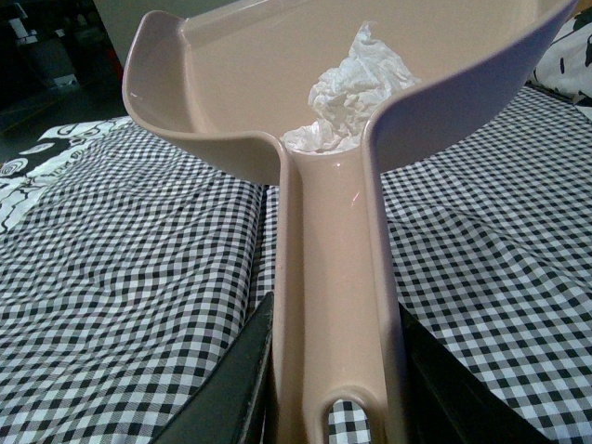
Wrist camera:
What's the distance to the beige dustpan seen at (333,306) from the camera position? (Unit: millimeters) 96mm.
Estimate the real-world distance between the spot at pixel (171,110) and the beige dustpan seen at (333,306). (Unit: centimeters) 17.7cm.
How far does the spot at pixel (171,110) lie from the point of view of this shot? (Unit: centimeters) 22.3cm.
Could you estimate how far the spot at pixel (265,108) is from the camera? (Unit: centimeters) 22.3cm.
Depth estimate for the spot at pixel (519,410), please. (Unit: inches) 14.5in.
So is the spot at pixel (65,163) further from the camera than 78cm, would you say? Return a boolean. True
